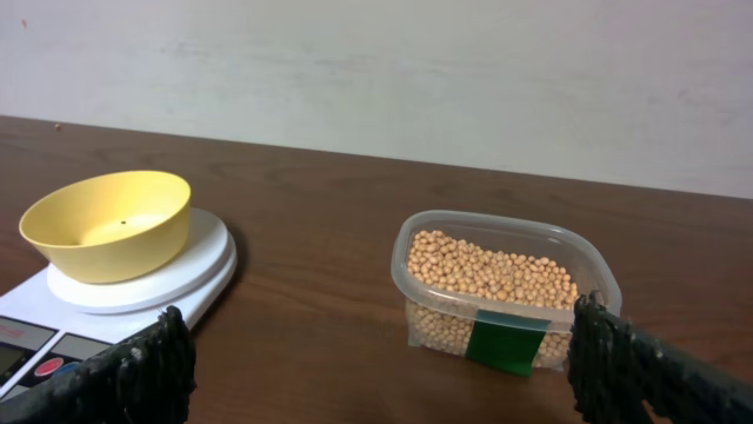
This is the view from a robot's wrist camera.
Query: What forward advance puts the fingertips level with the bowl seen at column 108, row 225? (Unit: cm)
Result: Moving straight along its axis, the tool tip reaches the level of the bowl seen at column 108, row 225 after 22.6 centimeters.
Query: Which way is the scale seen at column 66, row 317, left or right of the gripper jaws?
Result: Aligning the TCP with the scale seen at column 66, row 317 requires a shift to the left.
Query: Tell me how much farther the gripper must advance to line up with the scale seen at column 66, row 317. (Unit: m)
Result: Along the gripper's pointing direction, the scale seen at column 66, row 317 lies ahead of the fingertips by 0.148 meters.
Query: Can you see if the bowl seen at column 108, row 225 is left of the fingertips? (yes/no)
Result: Yes
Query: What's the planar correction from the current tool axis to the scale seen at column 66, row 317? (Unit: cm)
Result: The in-plane displacement from the gripper axis to the scale seen at column 66, row 317 amounts to 22.8 centimeters left and 11.7 centimeters down.
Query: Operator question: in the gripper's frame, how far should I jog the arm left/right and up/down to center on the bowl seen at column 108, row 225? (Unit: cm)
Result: The alignment correction needed for the bowl seen at column 108, row 225 in the gripper frame is 23.5 centimeters left and 8.0 centimeters down.
